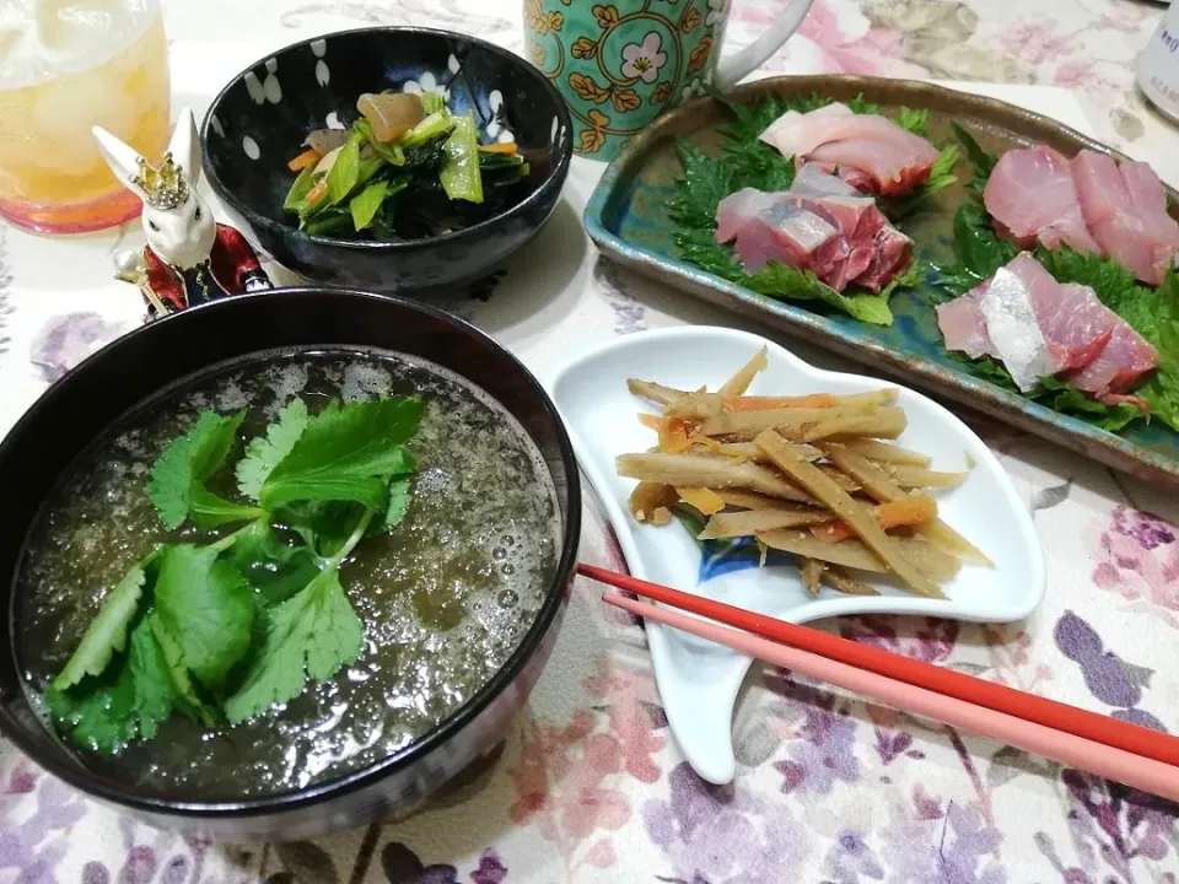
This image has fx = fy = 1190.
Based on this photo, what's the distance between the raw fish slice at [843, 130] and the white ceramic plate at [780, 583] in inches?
Roughly 7.2 inches.
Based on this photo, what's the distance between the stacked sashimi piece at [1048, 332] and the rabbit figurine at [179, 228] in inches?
Roughly 9.7 inches.
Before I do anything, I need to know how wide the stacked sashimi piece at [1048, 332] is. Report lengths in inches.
Roughly 2.6 inches.
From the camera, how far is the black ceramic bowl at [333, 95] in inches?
Roughly 16.2 inches.
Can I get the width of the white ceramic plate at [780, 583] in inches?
Roughly 5.0 inches.
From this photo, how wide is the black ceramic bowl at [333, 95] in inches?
Roughly 4.7 inches.
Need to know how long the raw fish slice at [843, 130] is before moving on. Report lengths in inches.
Roughly 2.3 inches.
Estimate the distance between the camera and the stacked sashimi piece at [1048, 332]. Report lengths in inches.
Roughly 13.9 inches.
